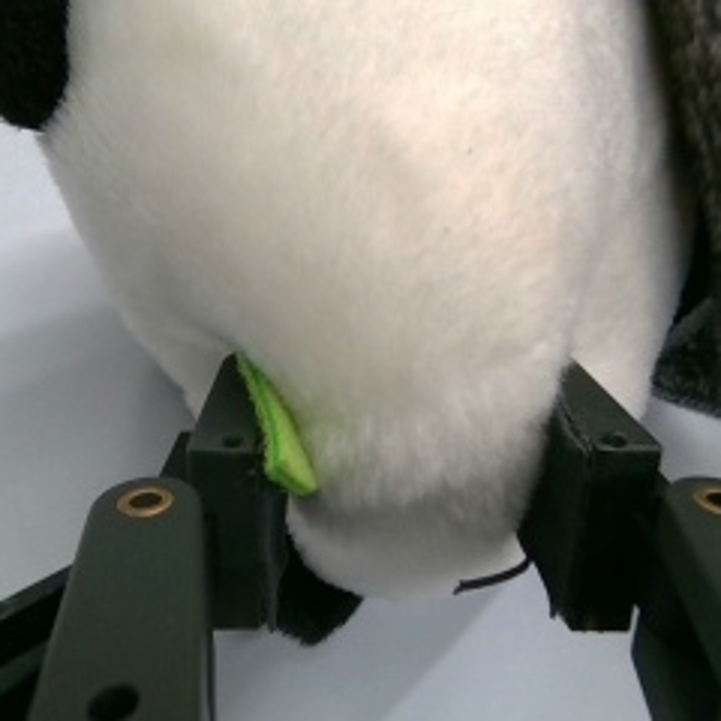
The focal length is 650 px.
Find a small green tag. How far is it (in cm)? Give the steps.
Position in the image: (280, 431)
Opposite edges: (248, 357), (298, 496)
Apparent span = √((298 − 248)² + (496 − 357)²) = 148 px
Actual span ≈ 2.0 cm
Depth = focal length × actual span / apparent span = 650 × 2.0 / 148 = 8.8 cm
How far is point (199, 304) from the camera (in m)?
0.088
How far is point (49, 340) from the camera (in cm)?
14.7
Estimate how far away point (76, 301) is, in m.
0.155
